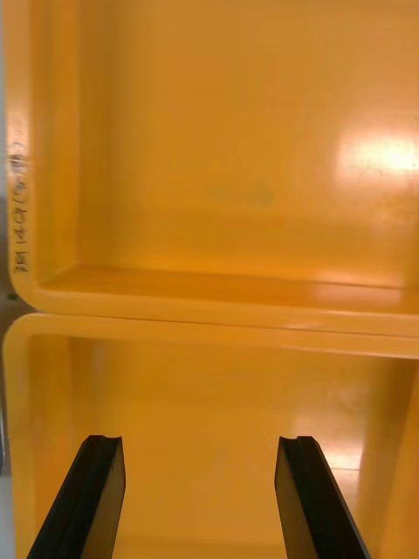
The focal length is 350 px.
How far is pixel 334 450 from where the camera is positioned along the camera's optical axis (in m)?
0.315

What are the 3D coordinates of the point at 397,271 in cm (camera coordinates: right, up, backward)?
(16.1, 0.7, -28.2)

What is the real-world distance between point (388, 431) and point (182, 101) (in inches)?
13.10

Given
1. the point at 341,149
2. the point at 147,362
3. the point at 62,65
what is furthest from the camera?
the point at 147,362

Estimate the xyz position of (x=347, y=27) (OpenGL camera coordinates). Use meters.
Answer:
(0.105, 0.180, -0.244)

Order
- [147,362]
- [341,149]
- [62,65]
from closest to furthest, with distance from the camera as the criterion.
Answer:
1. [62,65]
2. [341,149]
3. [147,362]

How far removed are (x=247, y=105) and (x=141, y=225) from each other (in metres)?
0.121

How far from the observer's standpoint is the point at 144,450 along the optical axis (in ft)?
1.029

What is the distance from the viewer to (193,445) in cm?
31.3

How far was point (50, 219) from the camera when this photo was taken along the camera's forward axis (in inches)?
8.91

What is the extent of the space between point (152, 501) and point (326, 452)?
0.171m

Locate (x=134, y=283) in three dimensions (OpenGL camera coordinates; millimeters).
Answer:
(-48, -3, -247)

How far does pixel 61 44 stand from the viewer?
233mm

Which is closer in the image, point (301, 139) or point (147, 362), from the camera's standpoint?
point (301, 139)

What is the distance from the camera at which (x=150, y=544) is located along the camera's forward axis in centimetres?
33.5

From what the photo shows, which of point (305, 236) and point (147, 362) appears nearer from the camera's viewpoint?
point (305, 236)

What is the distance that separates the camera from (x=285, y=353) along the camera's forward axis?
295mm

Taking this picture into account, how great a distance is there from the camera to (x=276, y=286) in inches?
10.46

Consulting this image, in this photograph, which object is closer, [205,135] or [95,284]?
[95,284]

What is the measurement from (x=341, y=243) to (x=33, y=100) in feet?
0.775

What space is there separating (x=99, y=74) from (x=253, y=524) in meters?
0.416

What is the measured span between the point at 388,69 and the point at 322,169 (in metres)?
0.084

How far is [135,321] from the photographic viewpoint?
0.728 ft
